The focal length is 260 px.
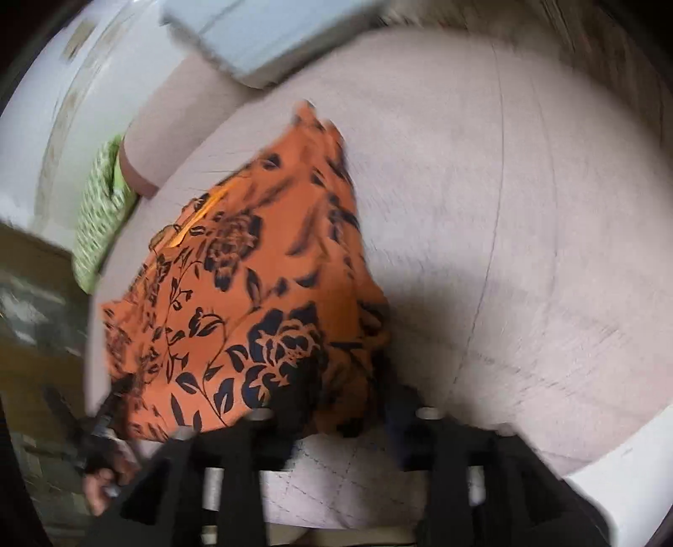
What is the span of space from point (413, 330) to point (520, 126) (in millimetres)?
180

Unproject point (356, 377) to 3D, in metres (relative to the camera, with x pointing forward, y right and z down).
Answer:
(0.115, 0.008, 0.038)

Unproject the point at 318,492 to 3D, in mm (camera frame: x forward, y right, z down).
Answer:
(122, -13, 118)

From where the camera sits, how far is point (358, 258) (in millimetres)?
149

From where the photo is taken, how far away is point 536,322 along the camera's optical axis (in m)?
0.104

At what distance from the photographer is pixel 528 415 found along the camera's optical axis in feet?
0.303

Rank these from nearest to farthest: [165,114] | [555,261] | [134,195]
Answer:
[555,261]
[165,114]
[134,195]

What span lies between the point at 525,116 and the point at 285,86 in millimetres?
405

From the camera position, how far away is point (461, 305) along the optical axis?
0.125m

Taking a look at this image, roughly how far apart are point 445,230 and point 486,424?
110mm

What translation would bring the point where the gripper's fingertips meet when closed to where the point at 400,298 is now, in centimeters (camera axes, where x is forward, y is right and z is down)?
(1.3, 3.3, -3.5)

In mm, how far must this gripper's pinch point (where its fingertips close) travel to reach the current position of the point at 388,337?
28

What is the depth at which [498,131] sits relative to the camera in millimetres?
138

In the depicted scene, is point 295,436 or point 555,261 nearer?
point 295,436

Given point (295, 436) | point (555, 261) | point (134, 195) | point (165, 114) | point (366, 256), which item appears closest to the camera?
point (295, 436)

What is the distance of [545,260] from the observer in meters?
0.108

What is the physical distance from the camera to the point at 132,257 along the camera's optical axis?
42.4cm

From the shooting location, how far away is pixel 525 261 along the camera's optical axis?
0.114 metres

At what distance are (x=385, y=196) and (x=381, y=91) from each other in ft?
0.511

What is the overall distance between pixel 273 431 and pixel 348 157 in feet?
0.668

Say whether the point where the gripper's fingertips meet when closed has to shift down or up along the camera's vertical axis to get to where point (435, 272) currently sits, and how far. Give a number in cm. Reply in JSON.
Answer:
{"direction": "up", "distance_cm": 4.9}

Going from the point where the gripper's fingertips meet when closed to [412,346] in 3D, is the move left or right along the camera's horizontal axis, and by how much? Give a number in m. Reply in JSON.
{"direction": "right", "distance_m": 0.037}

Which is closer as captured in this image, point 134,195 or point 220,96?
point 220,96

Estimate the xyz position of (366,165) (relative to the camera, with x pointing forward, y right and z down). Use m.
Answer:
(0.184, 0.021, -0.101)

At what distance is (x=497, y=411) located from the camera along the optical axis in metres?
0.101

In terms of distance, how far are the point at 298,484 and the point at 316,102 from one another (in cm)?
39.2

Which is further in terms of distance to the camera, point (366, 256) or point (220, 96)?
point (220, 96)
